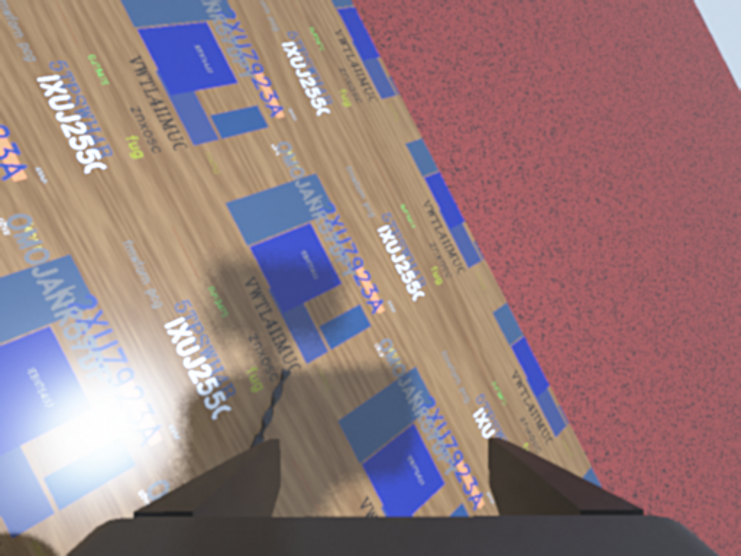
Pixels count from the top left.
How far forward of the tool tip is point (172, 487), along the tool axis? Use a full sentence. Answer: The axial distance from the jaws to point (172, 487) is 13.0 cm.
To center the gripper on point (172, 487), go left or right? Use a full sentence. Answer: The side of the gripper that point (172, 487) is on is the left.
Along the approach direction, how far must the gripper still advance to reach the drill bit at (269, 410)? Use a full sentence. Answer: Along the gripper's pointing direction, the drill bit at (269, 410) lies ahead of the fingertips by 16.5 cm.
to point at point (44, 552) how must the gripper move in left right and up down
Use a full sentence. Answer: In the plane at right angles to the fingers, the tool must move to align with point (44, 552) by 20.6 cm left and 10.2 cm down.
